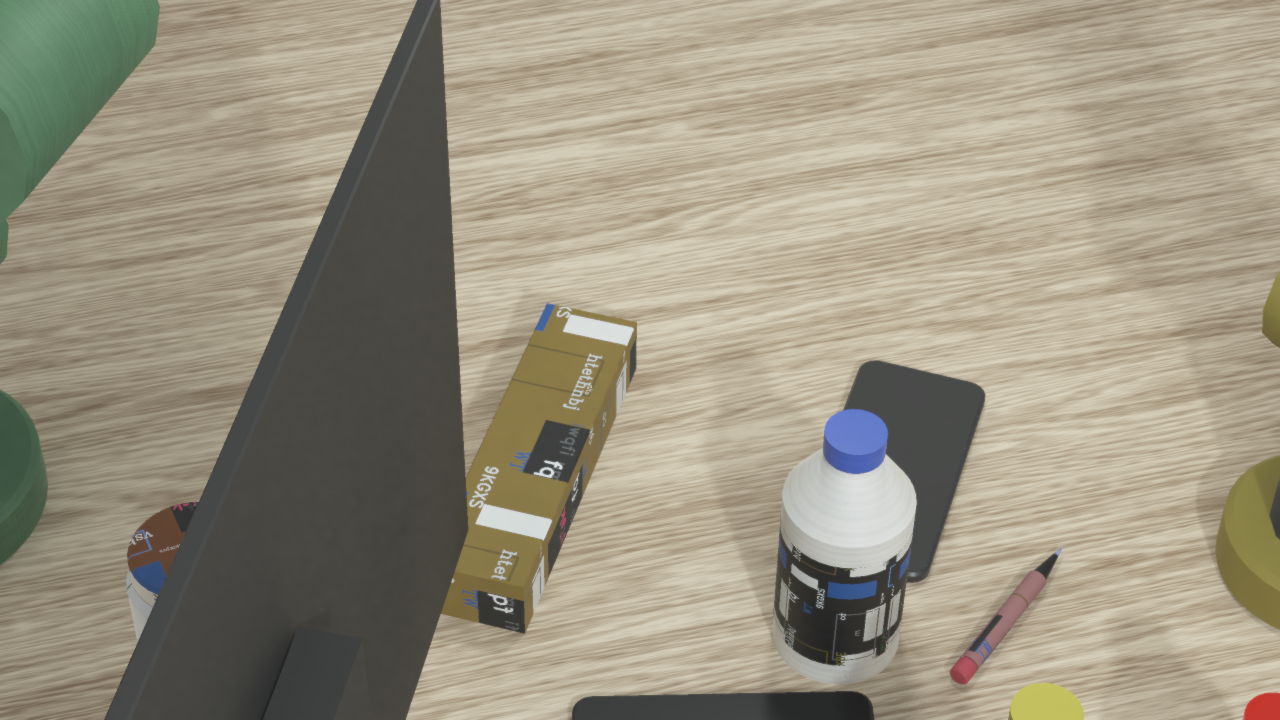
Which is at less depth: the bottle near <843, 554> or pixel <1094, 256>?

the bottle near <843, 554>

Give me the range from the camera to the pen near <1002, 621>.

approximately 1.32 m

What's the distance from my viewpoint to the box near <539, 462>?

approximately 1.35 m

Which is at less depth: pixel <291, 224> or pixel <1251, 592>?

pixel <1251, 592>

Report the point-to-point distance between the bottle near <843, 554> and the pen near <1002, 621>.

approximately 0.13 m

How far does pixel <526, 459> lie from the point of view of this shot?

approximately 1.36 m

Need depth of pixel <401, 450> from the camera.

approximately 1.10 m

